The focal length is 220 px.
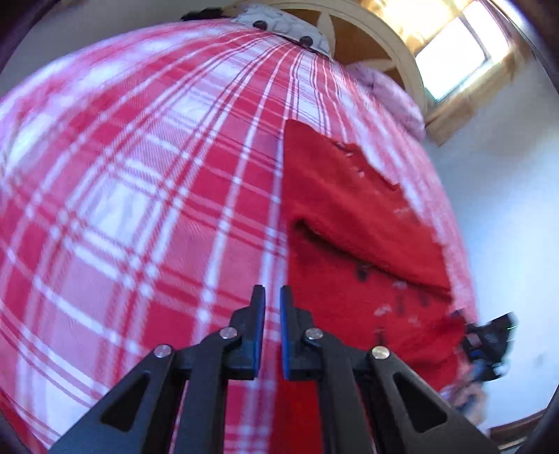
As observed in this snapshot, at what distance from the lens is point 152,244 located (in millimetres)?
128

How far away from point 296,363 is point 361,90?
1.18 metres

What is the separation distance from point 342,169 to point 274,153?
0.08m

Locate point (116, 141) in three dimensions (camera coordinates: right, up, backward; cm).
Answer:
(-13.9, 8.7, -13.8)

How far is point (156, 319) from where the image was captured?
11.1 centimetres

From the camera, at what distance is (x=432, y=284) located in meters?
0.27

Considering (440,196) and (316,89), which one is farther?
(440,196)

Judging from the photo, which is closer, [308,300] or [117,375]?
[117,375]

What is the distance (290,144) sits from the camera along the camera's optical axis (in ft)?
0.73

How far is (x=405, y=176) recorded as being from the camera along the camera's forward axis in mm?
481

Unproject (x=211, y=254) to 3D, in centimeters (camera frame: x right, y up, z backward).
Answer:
(-4.3, -1.1, -14.8)

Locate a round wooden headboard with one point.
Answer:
(377, 38)

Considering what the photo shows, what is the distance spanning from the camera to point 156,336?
0.347 ft

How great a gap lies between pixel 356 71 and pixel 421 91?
2.009ft

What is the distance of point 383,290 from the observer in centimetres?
21.9

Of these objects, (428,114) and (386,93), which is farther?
(428,114)

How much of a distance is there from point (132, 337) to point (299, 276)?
13.1 cm

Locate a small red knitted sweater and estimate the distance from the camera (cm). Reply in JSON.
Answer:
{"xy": [356, 224], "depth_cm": 21.0}

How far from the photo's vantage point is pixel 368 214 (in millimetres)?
239
